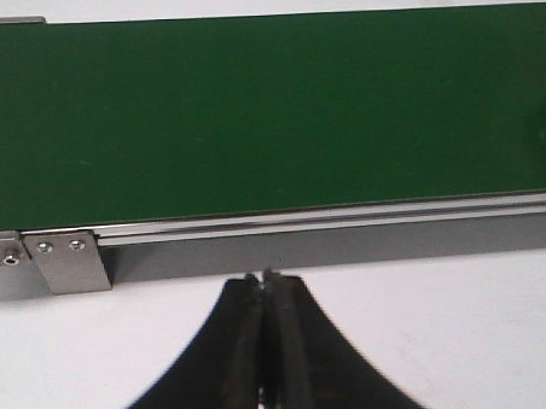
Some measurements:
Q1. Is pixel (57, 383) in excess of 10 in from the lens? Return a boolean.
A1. True

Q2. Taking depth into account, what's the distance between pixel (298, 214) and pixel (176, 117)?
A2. 4 in

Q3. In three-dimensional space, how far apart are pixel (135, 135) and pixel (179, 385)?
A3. Straight line: 10 in.

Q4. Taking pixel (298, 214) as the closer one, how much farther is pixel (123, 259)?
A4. Depth difference is 2 in.

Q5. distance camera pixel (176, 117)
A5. 13 in from the camera.

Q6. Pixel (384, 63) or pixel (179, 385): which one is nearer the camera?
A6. Pixel (179, 385), by the look of it.

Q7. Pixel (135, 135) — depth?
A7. 13 in, roughly.

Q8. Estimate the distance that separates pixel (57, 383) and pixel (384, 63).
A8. I'd say 10 in.

